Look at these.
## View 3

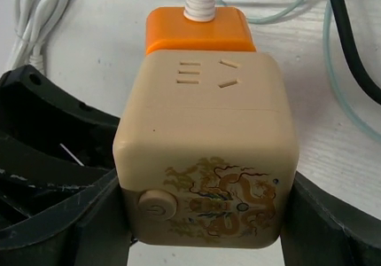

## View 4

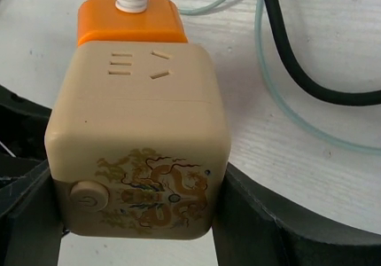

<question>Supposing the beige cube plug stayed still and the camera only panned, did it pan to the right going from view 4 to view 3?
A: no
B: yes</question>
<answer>A</answer>
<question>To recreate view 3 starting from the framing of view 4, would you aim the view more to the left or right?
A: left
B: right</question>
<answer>A</answer>
